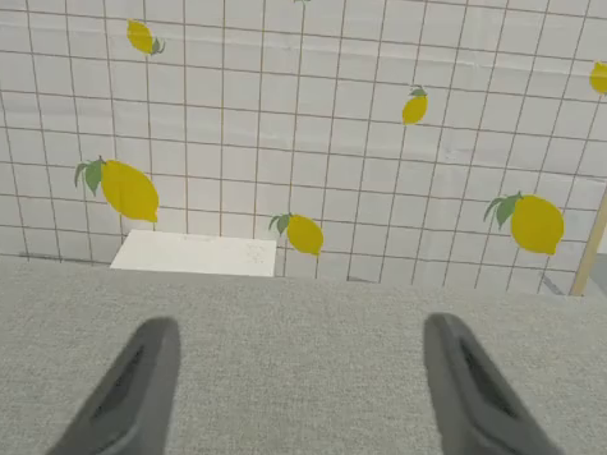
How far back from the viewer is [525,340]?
368 millimetres

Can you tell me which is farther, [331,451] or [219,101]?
[219,101]

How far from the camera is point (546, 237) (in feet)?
3.122

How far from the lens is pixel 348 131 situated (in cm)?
88.3

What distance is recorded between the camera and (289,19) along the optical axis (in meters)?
0.821

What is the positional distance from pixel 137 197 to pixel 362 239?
0.341 m

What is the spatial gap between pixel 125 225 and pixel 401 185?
415mm

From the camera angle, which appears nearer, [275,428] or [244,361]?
[275,428]

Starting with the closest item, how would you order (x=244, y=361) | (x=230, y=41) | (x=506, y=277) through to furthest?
(x=244, y=361) < (x=230, y=41) < (x=506, y=277)

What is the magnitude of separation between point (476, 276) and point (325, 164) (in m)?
0.292

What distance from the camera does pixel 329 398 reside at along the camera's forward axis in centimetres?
30.5

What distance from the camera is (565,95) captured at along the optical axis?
86.2 centimetres

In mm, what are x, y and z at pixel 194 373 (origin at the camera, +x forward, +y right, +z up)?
(315, -57, -75)

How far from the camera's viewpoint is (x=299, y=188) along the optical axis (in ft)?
3.019

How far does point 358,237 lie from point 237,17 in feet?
1.154

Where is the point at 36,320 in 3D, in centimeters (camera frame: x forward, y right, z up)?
(35.4, -15.6, -5.3)

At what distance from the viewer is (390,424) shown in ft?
0.947

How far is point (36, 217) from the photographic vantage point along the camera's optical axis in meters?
0.943

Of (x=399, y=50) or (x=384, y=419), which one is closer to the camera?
(x=384, y=419)

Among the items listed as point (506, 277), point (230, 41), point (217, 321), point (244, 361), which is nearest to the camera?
point (244, 361)

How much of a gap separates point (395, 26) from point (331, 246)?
0.320 m

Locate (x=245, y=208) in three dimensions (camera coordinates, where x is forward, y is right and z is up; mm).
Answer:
(933, -87, 28)

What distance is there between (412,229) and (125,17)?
49.0 centimetres
